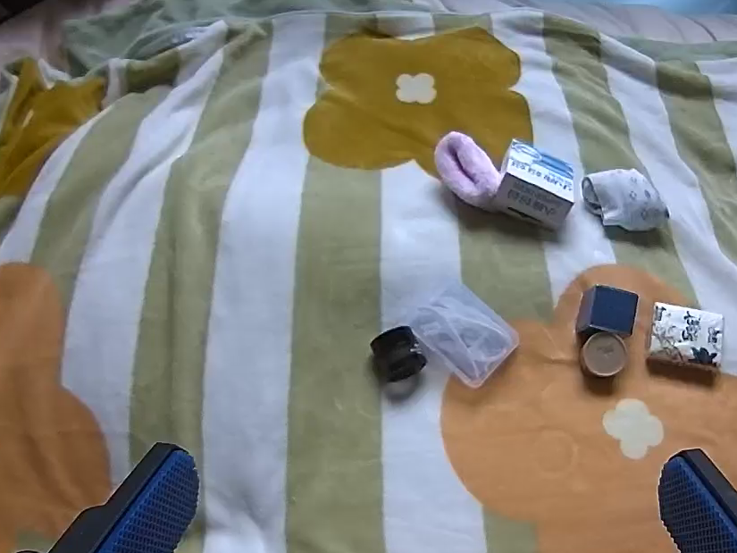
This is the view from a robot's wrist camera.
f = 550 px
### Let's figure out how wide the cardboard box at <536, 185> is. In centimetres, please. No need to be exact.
Something like 7cm.

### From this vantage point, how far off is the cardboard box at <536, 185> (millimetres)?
Somewhere near 454mm.

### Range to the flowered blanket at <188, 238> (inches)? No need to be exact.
I'd say 17in.

